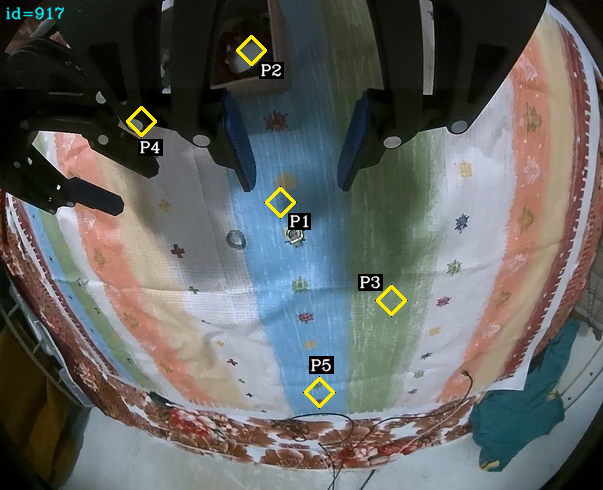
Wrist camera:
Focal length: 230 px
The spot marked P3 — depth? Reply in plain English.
Its depth is about 26.4cm.
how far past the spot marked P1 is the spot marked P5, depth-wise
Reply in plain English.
It's 14.3cm farther away.
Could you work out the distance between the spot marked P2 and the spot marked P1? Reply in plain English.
Roughly 15.5cm in a straight line.
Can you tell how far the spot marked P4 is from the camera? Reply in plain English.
Roughly 6.2cm from the viewpoint.
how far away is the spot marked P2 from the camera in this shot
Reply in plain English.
That's 15.5cm.
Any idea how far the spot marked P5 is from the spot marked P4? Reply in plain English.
About 45.9cm apart.
